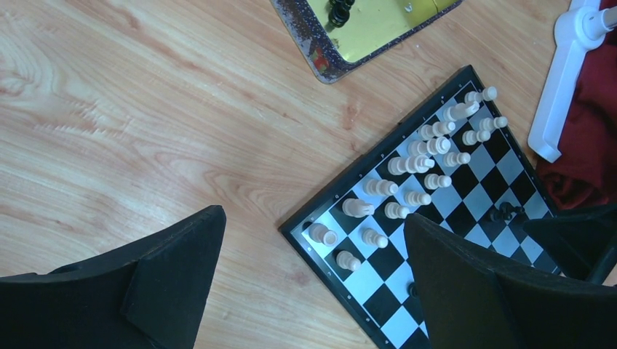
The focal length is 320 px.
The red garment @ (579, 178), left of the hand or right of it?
right

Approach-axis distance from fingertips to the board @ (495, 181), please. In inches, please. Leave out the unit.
5.9

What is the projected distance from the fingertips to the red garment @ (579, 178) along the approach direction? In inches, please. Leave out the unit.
6.0

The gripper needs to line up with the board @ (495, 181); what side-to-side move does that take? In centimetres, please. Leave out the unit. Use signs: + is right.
+20.7

